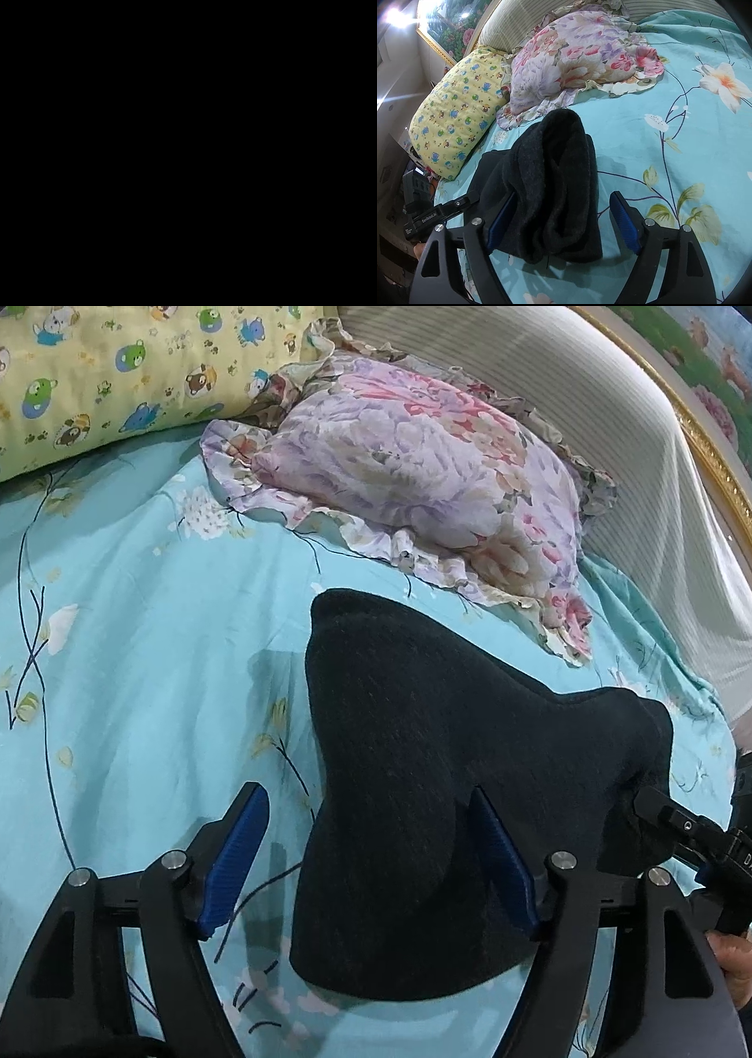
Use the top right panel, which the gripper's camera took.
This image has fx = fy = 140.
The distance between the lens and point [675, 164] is 109 mm.
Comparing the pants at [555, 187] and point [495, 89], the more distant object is point [495, 89].
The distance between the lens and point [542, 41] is 278 mm.
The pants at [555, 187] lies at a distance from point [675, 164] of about 117 mm.
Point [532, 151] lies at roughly 94 mm from the camera.
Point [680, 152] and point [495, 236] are 172 mm apart.
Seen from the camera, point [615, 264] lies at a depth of 98 mm.
